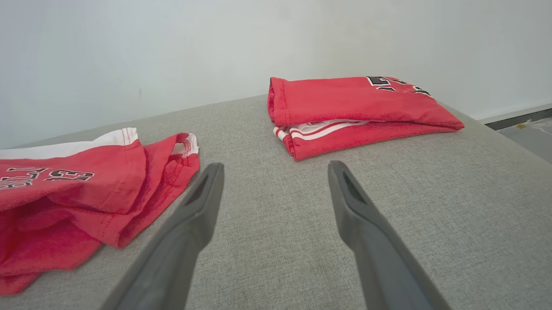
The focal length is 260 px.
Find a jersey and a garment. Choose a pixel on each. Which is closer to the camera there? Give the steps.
Jersey: pixel (354, 110), depth ≈ 28.4 cm
Garment: pixel (51, 201), depth ≈ 19.0 cm
Compare the depths: 19.0 < 28.4
Closer: garment
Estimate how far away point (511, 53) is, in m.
0.70
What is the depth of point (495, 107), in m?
0.79
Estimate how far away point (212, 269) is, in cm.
18.1
